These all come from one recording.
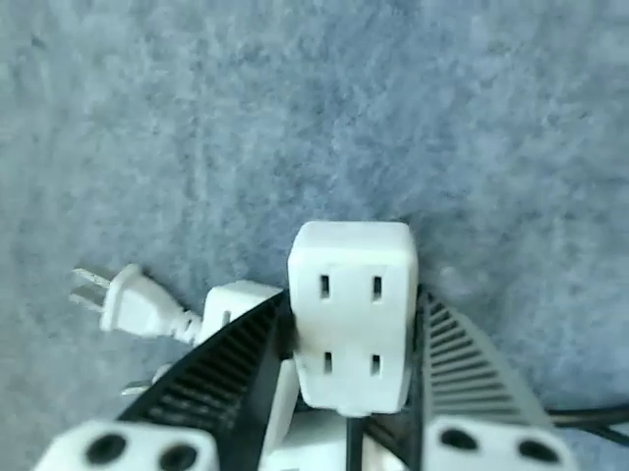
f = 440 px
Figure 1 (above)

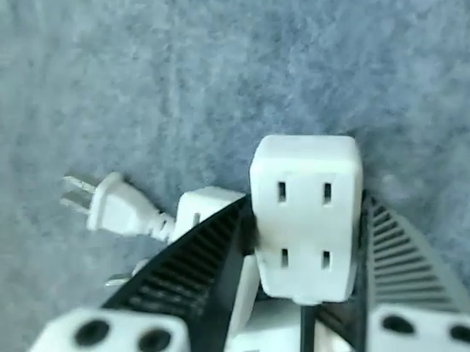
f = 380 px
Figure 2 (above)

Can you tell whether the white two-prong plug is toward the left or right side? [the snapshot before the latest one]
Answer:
left
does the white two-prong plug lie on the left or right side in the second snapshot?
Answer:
left
